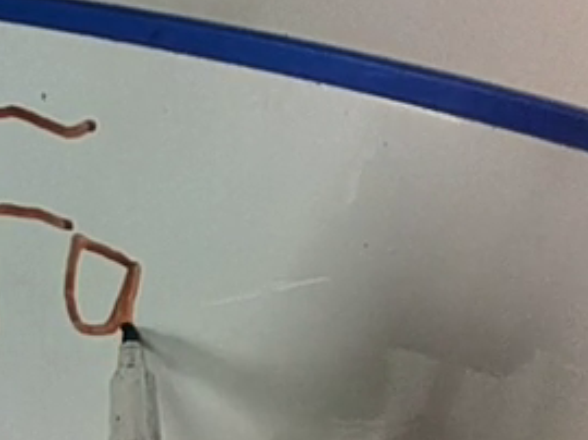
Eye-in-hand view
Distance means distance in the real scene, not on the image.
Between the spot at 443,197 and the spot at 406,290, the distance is 1.7 centimeters.
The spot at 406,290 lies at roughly 12.1 centimeters from the camera.
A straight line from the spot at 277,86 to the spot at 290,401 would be 5.7 centimeters long.
